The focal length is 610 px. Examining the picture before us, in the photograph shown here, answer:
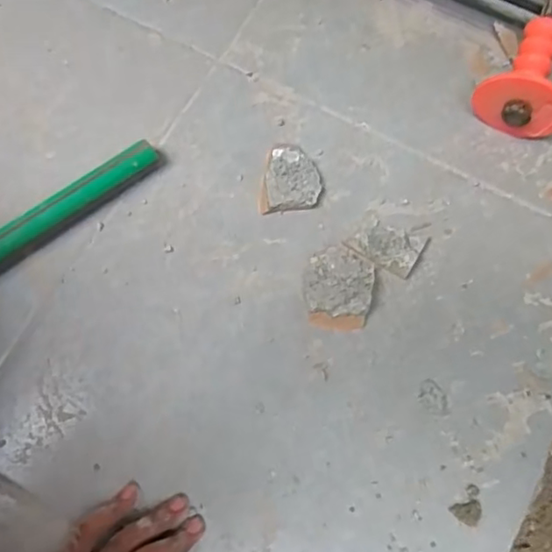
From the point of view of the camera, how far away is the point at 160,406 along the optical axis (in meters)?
0.49

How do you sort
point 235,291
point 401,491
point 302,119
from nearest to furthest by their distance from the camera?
point 401,491 → point 235,291 → point 302,119

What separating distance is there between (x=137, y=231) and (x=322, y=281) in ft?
0.55

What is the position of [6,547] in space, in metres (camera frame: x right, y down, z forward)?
(-0.194, 0.195, 0.452)

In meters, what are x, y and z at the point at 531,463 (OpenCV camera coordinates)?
(0.193, 0.141, 0.470)

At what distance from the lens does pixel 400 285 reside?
51.1cm

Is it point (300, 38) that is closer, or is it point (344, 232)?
point (344, 232)

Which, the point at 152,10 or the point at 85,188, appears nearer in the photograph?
the point at 85,188

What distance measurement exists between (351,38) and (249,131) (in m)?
0.15

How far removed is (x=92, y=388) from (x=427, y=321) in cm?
27.5

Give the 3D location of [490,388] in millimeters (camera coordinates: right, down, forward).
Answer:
(169, 88, 488)

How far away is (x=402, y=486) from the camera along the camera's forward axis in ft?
1.52

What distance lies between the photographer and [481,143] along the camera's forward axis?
1.844 feet

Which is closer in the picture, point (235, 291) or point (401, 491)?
point (401, 491)

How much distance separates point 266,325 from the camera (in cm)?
50.2

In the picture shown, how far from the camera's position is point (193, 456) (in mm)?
473

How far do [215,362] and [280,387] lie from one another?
0.185ft

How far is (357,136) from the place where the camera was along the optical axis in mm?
559

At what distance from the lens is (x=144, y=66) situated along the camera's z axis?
0.58m

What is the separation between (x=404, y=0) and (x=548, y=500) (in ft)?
1.61

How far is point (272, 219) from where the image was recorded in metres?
0.53

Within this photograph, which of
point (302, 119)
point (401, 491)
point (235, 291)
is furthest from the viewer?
point (302, 119)

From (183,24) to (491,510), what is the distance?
0.51m
